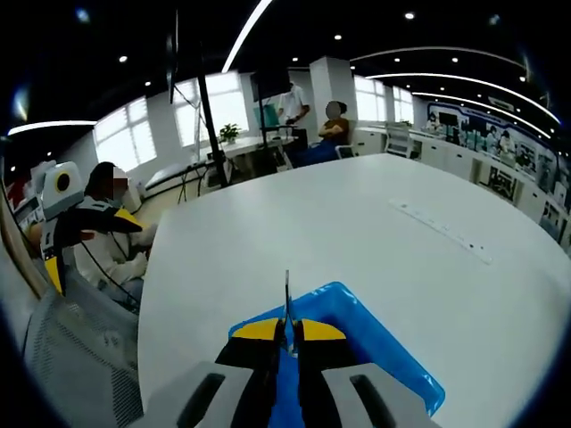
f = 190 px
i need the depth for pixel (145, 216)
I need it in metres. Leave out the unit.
2.649
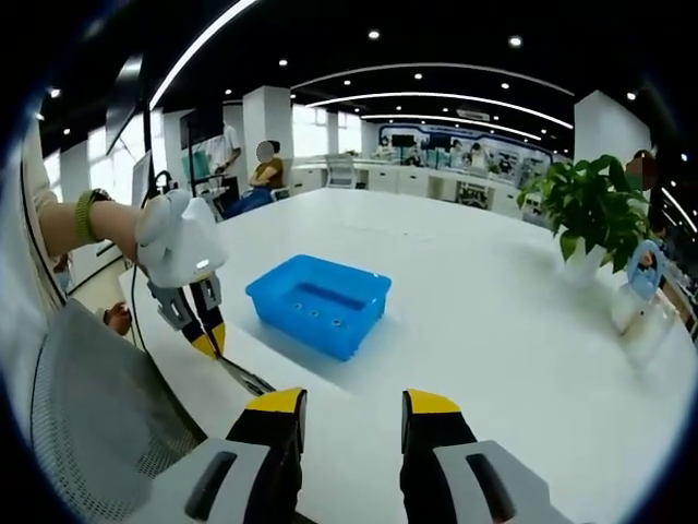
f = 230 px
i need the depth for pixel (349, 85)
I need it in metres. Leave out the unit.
3.246
